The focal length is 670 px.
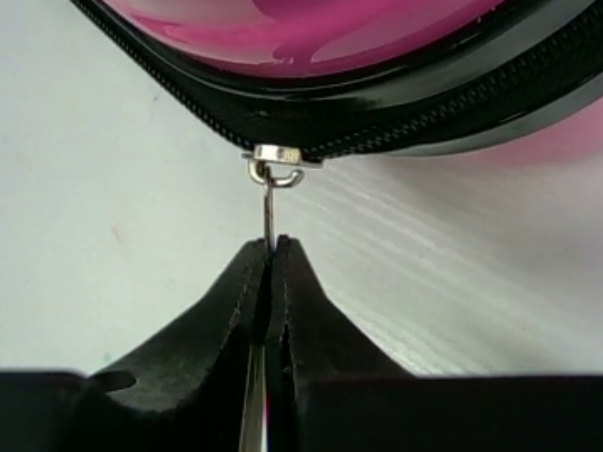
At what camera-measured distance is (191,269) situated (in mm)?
275

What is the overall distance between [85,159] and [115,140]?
2.0 cm

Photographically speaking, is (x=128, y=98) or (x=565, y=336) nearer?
(x=565, y=336)

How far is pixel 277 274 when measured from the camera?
12.3cm

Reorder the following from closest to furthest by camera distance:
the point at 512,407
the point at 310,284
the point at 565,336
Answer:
the point at 512,407
the point at 310,284
the point at 565,336

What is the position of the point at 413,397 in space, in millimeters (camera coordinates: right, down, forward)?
(6, 8, 34)

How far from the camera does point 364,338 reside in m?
0.09

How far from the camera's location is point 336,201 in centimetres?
24.5

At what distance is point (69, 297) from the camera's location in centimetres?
30.7

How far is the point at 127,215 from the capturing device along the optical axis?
295mm

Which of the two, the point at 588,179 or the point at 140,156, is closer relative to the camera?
the point at 588,179

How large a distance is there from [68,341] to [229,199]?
0.10 metres

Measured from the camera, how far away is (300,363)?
83 mm

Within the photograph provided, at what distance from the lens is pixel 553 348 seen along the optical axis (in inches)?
8.01

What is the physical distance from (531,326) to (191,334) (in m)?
0.14

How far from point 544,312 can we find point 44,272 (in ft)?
0.73

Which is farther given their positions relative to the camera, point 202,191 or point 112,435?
point 202,191

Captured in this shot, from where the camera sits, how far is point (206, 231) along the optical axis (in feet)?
0.89

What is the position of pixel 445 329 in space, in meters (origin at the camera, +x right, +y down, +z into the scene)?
(0.046, 0.033, 0.221)

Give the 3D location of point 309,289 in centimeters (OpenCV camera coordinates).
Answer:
(0.1, 1.0, 11.4)

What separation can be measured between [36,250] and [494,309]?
0.711ft

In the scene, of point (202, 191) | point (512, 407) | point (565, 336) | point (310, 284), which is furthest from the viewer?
point (202, 191)

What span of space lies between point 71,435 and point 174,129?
262 mm
